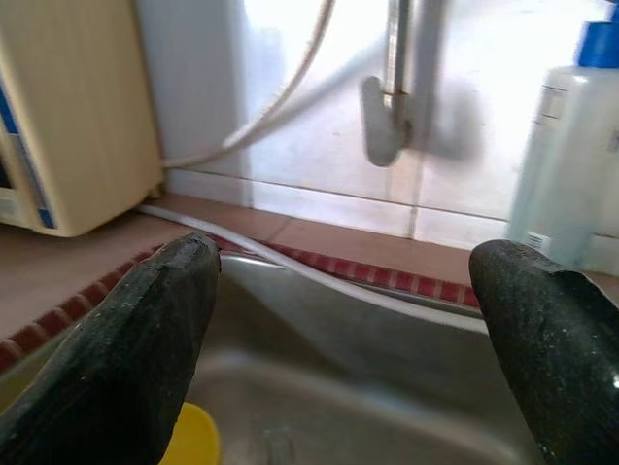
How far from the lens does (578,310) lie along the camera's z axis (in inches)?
2.60

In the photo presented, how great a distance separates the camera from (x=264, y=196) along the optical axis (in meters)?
0.449

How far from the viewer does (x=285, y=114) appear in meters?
0.395

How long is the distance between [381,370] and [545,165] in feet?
0.751

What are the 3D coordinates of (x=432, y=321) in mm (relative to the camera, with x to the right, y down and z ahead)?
(99, 72, 313)

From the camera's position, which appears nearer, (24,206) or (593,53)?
(593,53)

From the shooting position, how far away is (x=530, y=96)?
12.45 inches

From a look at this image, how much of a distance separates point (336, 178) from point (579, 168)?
21.3 cm

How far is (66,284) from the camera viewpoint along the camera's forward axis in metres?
0.332

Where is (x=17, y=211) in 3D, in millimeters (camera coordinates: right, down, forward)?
(-271, -19, 354)

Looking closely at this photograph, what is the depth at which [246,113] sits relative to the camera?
1.353 ft

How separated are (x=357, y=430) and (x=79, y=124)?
38.2cm

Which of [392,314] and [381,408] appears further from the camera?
[381,408]

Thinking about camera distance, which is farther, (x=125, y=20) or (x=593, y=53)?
(x=125, y=20)

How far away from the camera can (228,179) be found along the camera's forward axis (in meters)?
0.457

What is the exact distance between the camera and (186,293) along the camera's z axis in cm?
7.7

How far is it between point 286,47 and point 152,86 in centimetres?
17.4

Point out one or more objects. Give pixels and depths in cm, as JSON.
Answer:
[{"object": "tap", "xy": [387, 116], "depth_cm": 29.3}]
